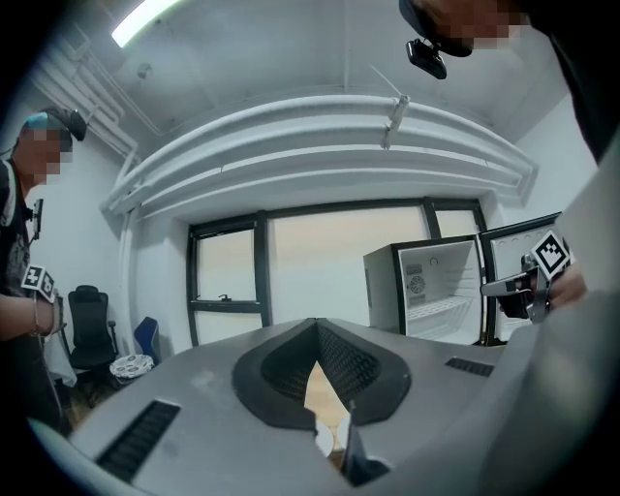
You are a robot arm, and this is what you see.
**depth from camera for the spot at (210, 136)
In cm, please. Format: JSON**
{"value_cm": 63.6}

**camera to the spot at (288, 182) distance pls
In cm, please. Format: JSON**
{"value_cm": 109.9}

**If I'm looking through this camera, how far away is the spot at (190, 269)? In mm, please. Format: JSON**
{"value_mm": 1291}

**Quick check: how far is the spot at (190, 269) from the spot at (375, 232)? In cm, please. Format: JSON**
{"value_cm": 192.4}

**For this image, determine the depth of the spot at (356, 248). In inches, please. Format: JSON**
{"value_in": 50.1}

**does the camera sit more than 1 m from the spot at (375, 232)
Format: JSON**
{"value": true}

